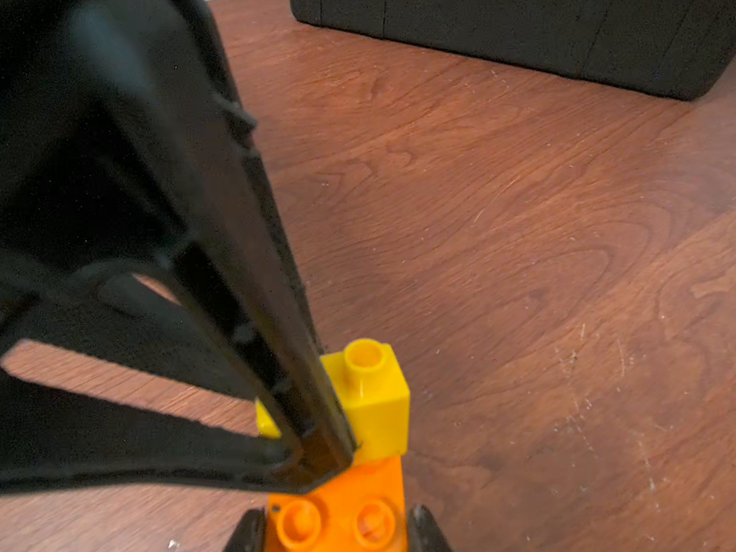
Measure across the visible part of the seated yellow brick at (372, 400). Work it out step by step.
Physical size ≈ 2.6 cm
Opposite edges: (354, 341), (390, 456)
Apparent size = √((390 − 354)² + (456 − 341)²) = 121 px
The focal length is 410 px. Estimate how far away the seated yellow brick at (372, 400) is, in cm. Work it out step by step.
Distance from the camera = focal length × physical size ÷ apparent size = 410 × 2.6 ÷ 121 = 8.8 cm
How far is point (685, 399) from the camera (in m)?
0.175
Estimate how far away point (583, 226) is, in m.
0.242
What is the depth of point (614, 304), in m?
0.206
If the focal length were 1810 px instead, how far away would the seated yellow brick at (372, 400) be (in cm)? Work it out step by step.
Distance from the camera = focal length × physical size ÷ apparent size = 1810 × 2.6 ÷ 121 = 38.9 cm
